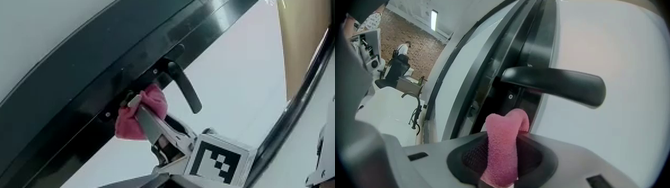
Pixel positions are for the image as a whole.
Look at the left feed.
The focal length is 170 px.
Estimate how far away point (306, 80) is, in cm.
69.2
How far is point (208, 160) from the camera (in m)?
0.172
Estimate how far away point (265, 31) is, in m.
0.413
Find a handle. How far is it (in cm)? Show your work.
Location: (182, 84)
Edge pixels: (168, 62), (200, 110)
Apparent size = √((200 - 168)² + (110 - 62)²) = 58 px
Actual size ≈ 9.3 cm
Distance = focal length × actual size / apparent size = 170 × 9.3 / 58 = 27.3 cm
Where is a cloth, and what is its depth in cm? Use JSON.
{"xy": [135, 115], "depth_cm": 25.0}
